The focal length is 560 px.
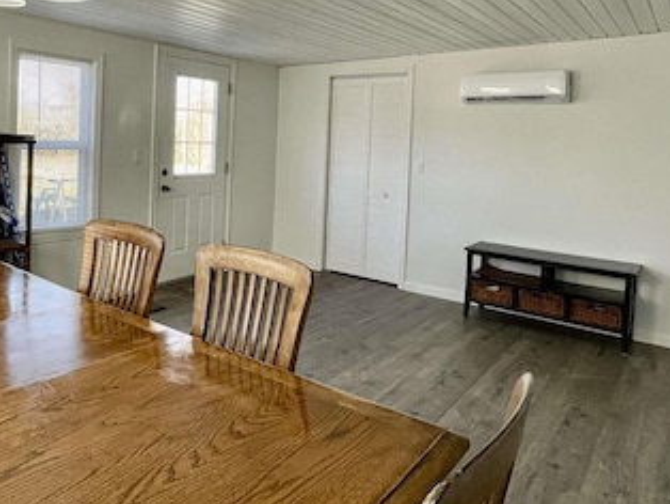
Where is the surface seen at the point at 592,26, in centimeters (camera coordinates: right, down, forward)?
(169, -155, 400)

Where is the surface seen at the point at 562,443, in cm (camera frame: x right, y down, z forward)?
(98, 82, 302)

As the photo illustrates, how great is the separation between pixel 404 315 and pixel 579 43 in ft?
8.02

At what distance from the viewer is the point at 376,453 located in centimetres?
117

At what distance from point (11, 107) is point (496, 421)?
11.3 ft

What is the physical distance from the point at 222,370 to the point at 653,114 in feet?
13.2

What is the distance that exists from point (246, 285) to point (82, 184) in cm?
298

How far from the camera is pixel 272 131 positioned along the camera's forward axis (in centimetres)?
592

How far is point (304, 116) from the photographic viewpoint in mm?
5824

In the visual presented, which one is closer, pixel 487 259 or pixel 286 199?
pixel 487 259

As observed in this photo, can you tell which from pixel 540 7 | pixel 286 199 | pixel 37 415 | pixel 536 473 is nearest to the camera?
pixel 37 415

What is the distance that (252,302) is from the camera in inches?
65.7

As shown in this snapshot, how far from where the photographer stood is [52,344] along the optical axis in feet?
4.84

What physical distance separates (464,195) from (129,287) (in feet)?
12.1

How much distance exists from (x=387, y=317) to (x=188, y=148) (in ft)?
7.35

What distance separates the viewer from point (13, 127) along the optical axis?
343 centimetres

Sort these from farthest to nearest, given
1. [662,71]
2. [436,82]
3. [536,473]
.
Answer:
[436,82] → [662,71] → [536,473]

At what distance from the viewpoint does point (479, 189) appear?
16.6ft

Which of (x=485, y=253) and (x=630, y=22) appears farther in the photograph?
(x=485, y=253)

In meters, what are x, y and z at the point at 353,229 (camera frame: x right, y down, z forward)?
(0.14, -0.26, 5.81)

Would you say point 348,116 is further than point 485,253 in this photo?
Yes

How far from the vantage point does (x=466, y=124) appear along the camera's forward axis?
16.4ft

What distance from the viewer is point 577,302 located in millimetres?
4445
